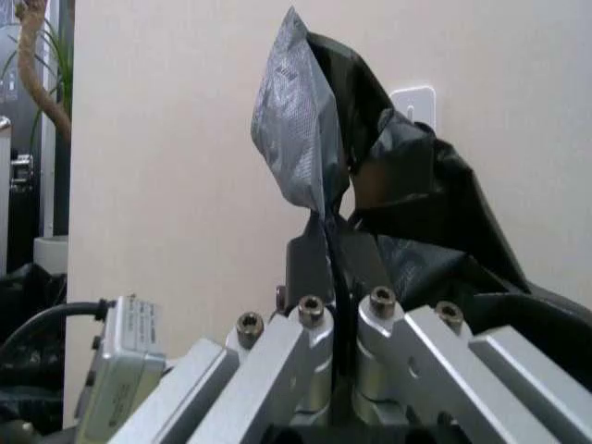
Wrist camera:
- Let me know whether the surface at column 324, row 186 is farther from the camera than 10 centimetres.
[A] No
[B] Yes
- [B] Yes
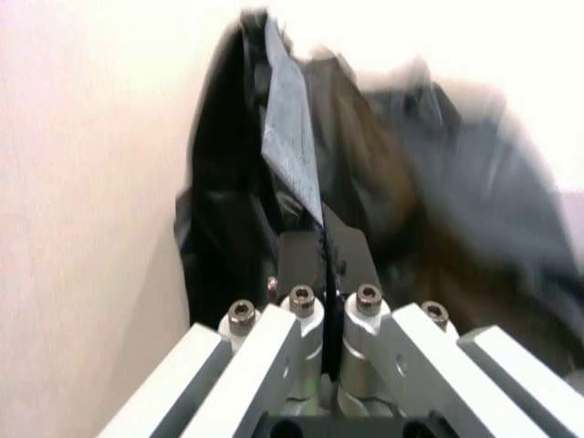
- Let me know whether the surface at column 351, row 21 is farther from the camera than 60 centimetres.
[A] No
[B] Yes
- [A] No
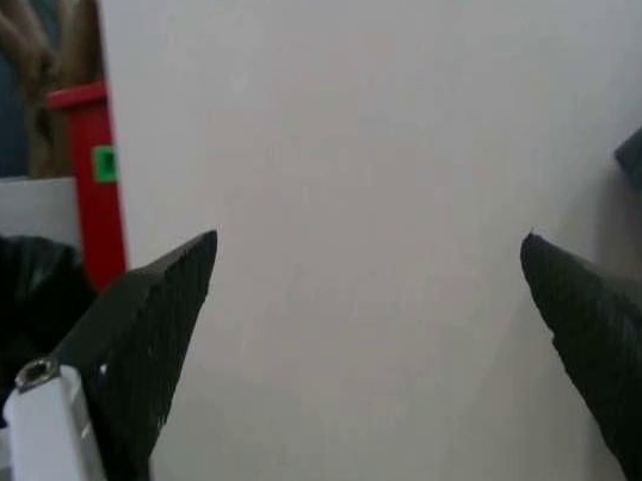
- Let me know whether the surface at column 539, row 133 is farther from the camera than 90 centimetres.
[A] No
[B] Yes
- [A] No
